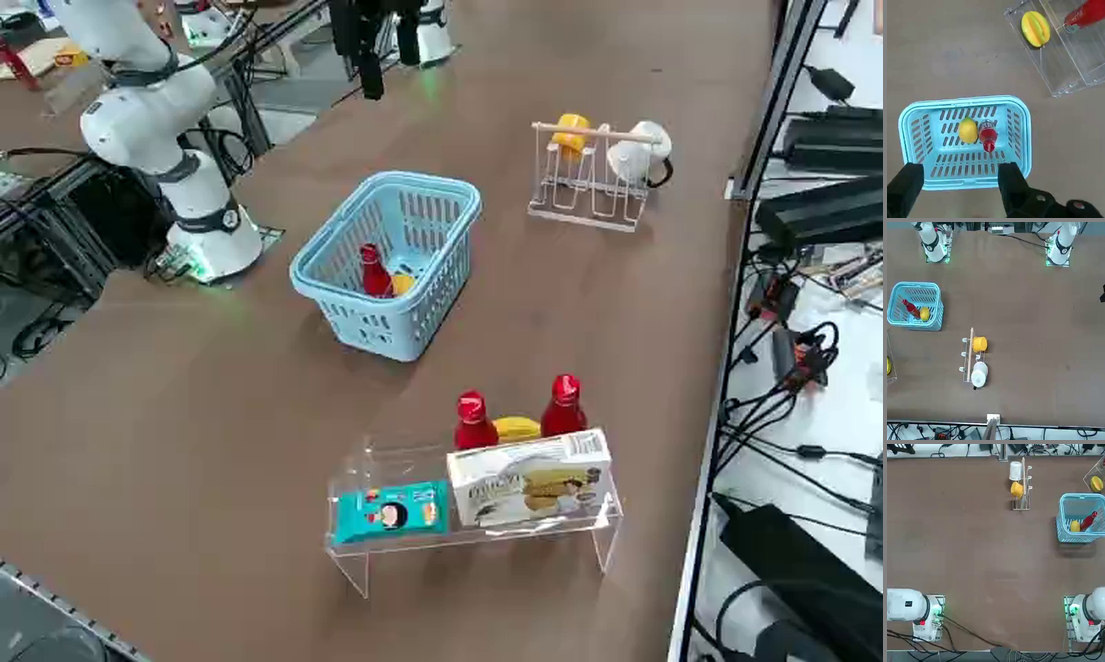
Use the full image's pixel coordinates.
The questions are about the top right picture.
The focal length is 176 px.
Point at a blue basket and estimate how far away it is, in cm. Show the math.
Position in the image: (1022, 136)
Opposite edges: (901, 147), (1031, 139)
Span in the image = √((1031 − 901)² + (147 − 139)²) = 130 px
True span ≈ 32.2 cm
Distance from the camera = focal length × true span / span in the image = 176 × 32.2 / 130 = 43.6 cm
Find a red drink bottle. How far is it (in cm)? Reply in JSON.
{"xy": [987, 135], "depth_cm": 46.0}
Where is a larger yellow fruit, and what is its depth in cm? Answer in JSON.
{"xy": [1035, 28], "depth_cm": 49.0}
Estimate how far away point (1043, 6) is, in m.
0.529
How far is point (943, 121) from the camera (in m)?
0.608
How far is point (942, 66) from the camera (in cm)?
57.8
